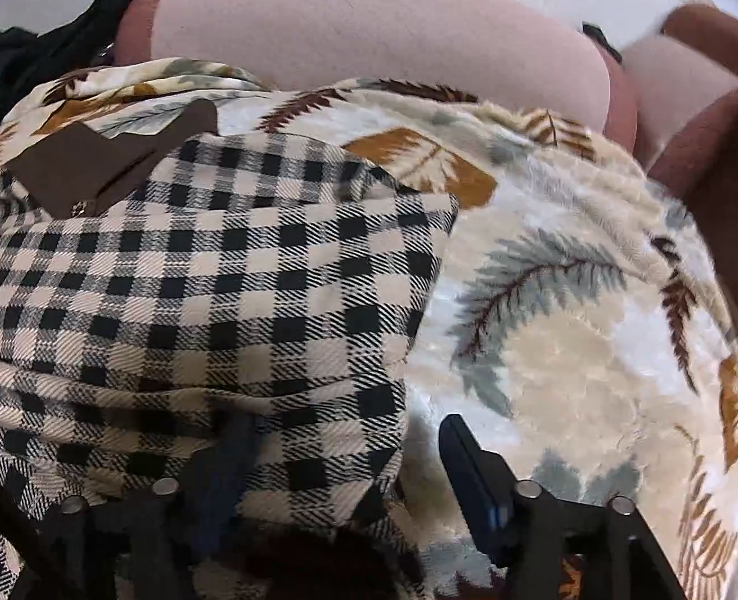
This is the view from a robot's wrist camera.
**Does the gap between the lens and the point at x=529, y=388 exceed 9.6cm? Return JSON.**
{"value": true}

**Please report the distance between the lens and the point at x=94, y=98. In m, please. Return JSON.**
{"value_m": 0.266}

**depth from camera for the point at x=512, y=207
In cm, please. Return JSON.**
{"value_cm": 25.2}

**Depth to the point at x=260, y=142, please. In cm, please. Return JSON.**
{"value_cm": 18.6}

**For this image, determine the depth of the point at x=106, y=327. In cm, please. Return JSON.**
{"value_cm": 11.7}

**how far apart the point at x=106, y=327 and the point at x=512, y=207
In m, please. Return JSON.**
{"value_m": 0.276}

